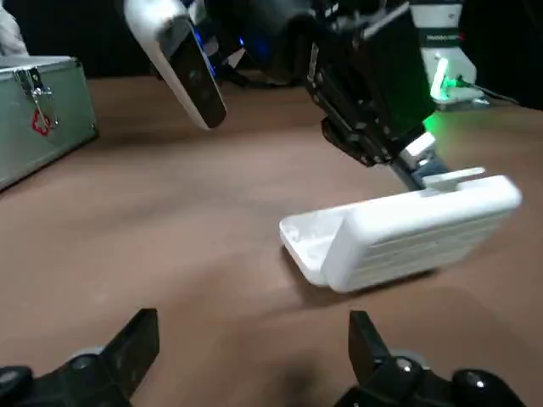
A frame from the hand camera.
Question: how far is the box at (x=47, y=119) away from the gripper tips
A rough figure will do. Write numbers in words.
Answer: Seventeen inches.

